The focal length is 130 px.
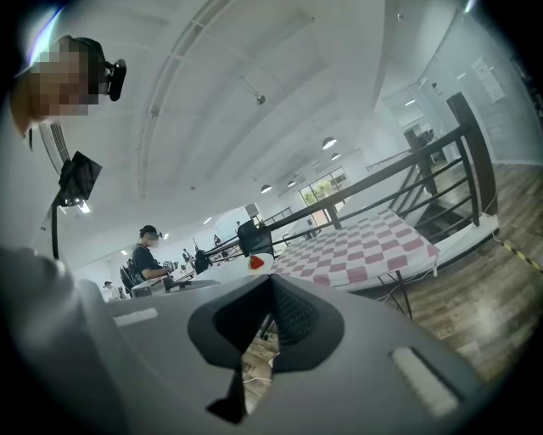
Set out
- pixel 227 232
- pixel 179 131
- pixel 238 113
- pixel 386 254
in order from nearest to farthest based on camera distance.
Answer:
pixel 386 254 < pixel 179 131 < pixel 238 113 < pixel 227 232

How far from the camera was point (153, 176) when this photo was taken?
3138 mm

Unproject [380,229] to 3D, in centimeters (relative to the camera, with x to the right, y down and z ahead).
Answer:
(70.5, 10.2, 68.4)

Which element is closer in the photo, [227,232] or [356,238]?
[356,238]

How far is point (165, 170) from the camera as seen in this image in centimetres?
326.4

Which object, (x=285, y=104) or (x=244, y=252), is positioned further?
(x=285, y=104)

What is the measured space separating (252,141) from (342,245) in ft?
15.49

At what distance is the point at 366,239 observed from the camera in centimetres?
69.9

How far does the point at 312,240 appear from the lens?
4.052 feet

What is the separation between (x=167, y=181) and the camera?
12.312ft

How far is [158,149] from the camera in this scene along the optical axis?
2497mm

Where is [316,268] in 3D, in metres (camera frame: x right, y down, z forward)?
(0.274, 0.332, 0.720)

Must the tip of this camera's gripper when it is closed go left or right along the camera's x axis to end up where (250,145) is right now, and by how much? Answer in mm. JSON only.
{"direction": "left", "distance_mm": 790}

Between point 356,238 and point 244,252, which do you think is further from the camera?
point 244,252

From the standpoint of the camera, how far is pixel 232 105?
2.64 metres

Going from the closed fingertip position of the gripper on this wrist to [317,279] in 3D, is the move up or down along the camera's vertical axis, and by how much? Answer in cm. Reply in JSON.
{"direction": "down", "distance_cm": 31.0}

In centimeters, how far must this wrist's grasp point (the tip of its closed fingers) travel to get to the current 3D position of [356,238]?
91.0

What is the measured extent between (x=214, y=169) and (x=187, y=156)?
1.44 m

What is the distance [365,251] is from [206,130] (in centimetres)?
400.0

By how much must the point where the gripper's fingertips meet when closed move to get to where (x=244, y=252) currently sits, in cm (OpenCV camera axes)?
(-36.5, 48.1, 161.0)

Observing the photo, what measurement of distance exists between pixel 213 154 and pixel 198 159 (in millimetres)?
545

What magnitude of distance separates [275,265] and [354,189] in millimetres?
1001

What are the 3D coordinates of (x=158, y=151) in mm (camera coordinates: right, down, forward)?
(-3007, -1657, 2543)

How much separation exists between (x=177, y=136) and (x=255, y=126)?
93.13 inches

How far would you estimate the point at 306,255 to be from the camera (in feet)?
3.24

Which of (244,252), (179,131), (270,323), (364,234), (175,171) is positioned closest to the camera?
(364,234)

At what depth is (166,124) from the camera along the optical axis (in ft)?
6.79
